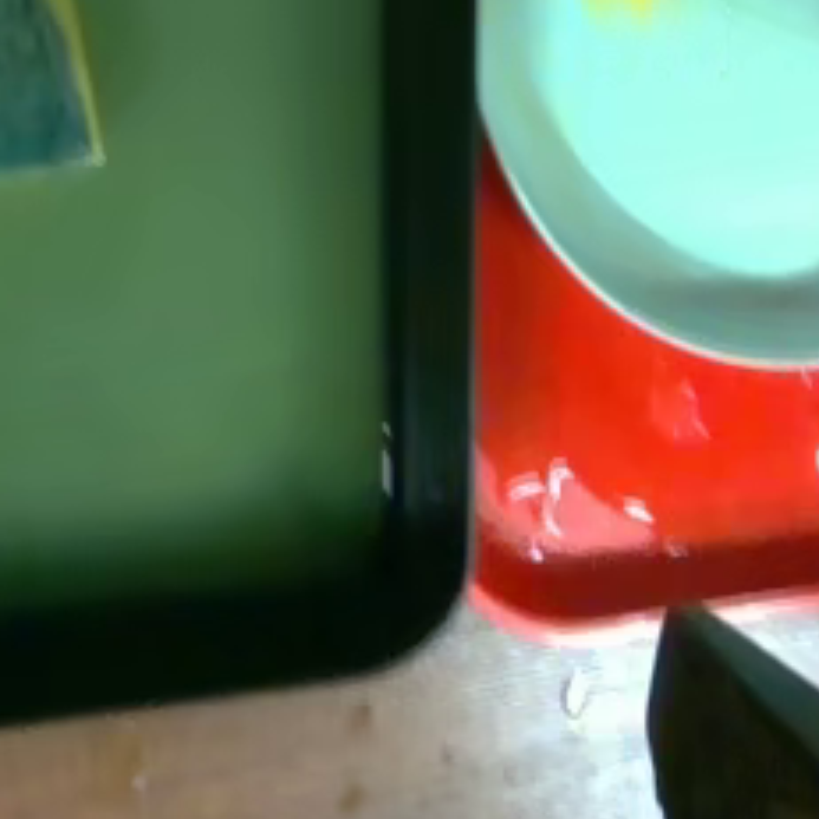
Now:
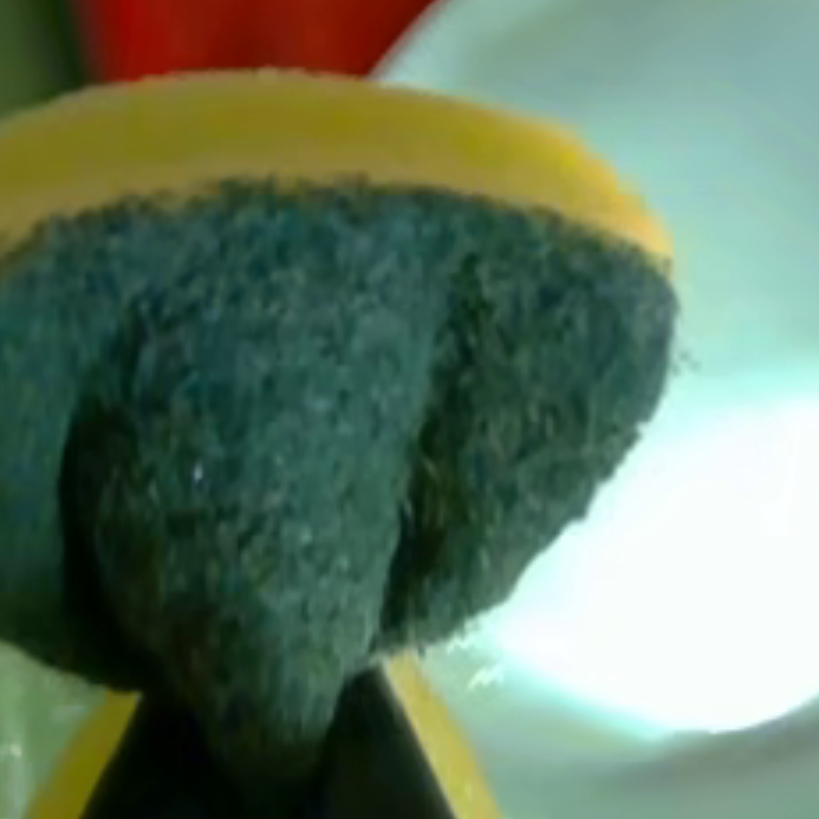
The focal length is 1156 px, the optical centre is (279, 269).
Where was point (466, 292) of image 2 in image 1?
moved
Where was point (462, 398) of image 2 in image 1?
moved
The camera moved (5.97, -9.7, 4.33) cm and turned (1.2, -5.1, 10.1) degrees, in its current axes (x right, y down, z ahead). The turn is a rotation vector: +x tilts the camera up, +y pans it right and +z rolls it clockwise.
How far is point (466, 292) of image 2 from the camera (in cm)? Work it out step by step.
Match in image 1: it moved, so can't triangulate
Depth ≈ 7.5 cm
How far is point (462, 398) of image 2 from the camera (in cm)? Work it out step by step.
Match in image 1: it moved, so can't triangulate
Depth ≈ 7.8 cm
